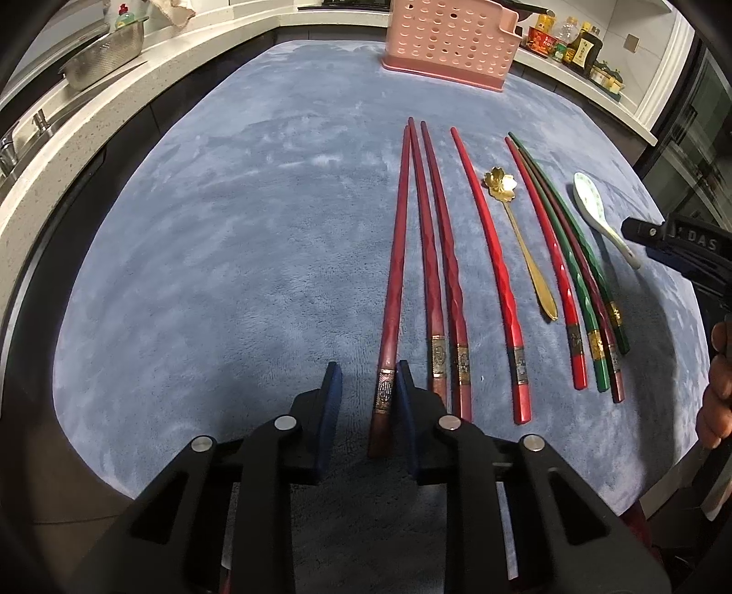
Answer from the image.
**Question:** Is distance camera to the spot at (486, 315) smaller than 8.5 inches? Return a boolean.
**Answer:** True

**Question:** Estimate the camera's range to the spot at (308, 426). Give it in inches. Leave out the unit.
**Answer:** 3.0

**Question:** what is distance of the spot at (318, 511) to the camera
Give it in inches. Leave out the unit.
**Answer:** 3.7

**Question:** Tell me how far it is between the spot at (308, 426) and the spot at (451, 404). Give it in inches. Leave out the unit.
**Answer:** 2.9

